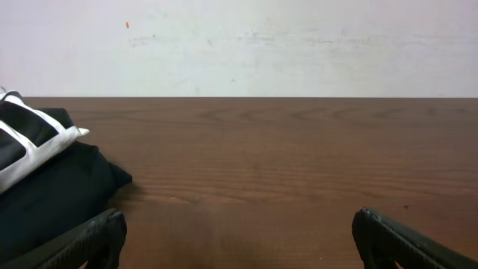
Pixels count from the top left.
Q: If you read the photo like a line of Hebrew text, does the dark garment at column 62, row 194 come after or before the middle?
A: after
Q: If you covered the half of the photo that doesn't show the part of the dark garment at column 62, row 194, which half would stay visible, left or right?
A: left
